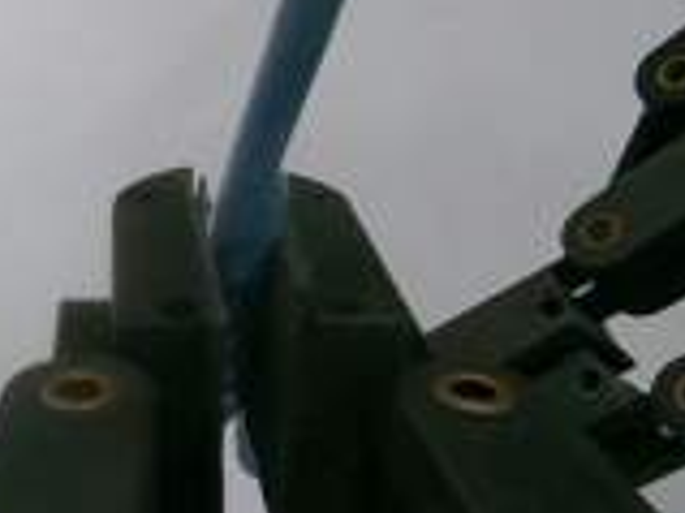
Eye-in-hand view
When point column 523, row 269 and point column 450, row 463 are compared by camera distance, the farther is point column 523, row 269.
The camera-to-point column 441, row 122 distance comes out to 15 in.
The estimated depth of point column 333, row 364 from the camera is 3 in.
